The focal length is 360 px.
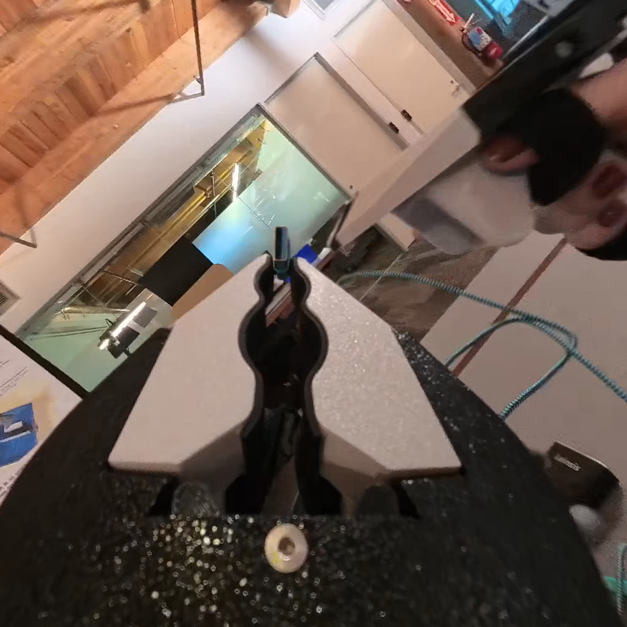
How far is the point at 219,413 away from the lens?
0.237 feet

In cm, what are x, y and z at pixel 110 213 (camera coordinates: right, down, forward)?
(-215.8, -105.5, 358.5)

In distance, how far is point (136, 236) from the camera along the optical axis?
3815 mm

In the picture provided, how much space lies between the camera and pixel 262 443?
7.376 feet

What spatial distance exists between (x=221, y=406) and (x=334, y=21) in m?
5.390

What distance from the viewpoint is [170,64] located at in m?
3.628

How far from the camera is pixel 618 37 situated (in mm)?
128

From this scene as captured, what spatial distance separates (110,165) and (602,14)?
4.371 m

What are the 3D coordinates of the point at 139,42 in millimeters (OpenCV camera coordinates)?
(-1698, -2611, 3236)

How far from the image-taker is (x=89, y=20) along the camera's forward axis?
7.732 ft

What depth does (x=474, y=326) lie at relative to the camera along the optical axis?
66.9cm

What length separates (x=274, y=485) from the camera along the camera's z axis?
1.996 metres

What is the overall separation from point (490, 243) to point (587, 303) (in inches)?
17.80

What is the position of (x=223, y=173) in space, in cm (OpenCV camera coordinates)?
(-106.2, -161.5, 402.8)

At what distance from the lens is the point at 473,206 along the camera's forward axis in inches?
5.98

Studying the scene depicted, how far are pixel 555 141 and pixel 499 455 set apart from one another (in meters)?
0.129

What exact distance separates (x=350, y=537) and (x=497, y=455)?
0.033 metres
